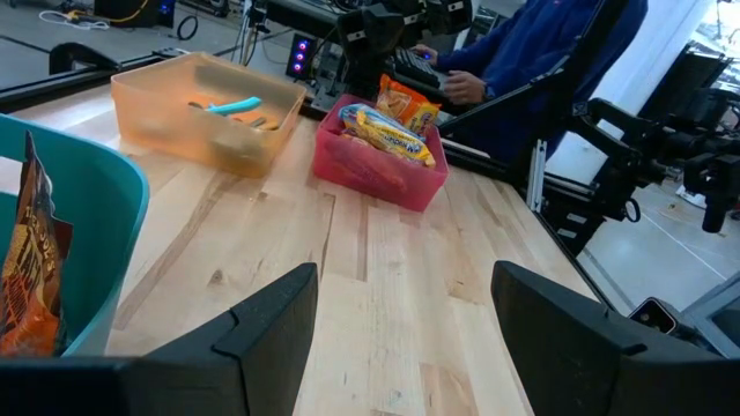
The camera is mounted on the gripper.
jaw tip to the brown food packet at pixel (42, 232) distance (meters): 0.148
